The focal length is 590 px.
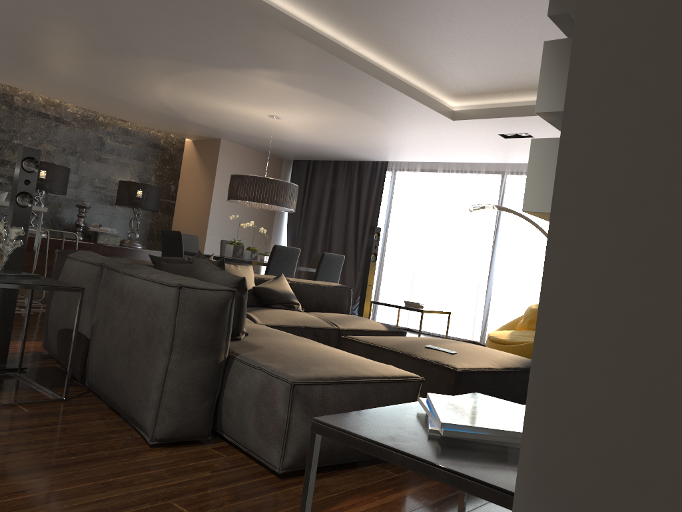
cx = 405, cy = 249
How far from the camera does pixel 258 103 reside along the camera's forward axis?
21.3 ft

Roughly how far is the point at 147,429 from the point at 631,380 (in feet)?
7.72

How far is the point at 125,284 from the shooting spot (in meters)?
2.86

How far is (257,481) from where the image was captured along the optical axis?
2206 millimetres

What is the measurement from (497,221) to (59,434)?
6556 mm

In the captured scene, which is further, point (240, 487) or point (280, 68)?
point (280, 68)

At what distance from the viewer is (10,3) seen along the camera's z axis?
14.9 ft

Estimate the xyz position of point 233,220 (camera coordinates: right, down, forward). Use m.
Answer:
(-2.72, -0.47, 9.26)

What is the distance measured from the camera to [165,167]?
9271mm

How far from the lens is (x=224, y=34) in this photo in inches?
180

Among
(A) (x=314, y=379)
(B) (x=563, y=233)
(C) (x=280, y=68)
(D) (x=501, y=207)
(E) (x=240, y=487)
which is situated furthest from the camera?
(D) (x=501, y=207)

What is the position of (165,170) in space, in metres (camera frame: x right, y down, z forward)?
(-3.80, -1.26, 9.28)

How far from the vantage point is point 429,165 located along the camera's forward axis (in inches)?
355

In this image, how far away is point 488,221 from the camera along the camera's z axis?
8398 millimetres

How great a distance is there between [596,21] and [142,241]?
31.1 feet

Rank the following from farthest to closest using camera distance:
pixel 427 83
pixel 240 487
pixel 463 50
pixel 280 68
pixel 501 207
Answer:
pixel 501 207 → pixel 427 83 → pixel 280 68 → pixel 463 50 → pixel 240 487

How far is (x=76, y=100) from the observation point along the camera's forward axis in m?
7.65

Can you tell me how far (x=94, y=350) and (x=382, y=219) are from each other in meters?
6.56

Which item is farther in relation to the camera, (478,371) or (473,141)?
(473,141)

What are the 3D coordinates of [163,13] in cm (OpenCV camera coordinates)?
(-178, -174, 432)

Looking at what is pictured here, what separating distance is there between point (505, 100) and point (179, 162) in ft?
19.4

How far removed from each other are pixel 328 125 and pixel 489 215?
271 cm
